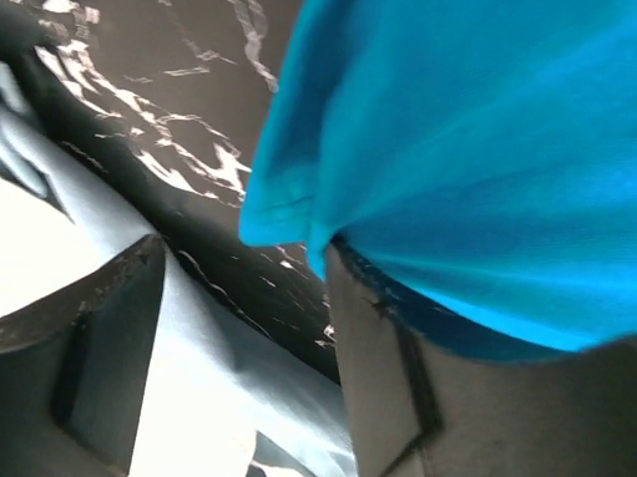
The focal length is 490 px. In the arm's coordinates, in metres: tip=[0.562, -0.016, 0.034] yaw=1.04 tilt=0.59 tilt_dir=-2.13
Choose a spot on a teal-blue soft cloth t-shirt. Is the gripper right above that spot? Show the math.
Teal-blue soft cloth t-shirt: pixel (455, 128)
Spot straight below the gripper: (260, 226)
Gap right in the picture ≈ 0.042 m
Gap up in the picture ≈ 0.059 m
Picture right, in the arm's axes = (cos(yaw), sin(yaw)) = (cos(1.04), sin(1.04)) = (0.506, 0.862)
Picture up, in the arm's axes = (-sin(yaw), cos(yaw)) = (-0.862, 0.506)
Move = gap right × picture right + gap up × picture up = 0.042 × (0.506, 0.862) + 0.059 × (-0.862, 0.506) = (-0.030, 0.066) m
New position = tip + move = (0.562, -0.016) + (-0.030, 0.066) = (0.532, 0.050) m
Distance to move = √((-0.030)² + 0.066²) = 0.072 m
Lined up (within 0.02 m)? 0.072 ≥ 0.02, so no
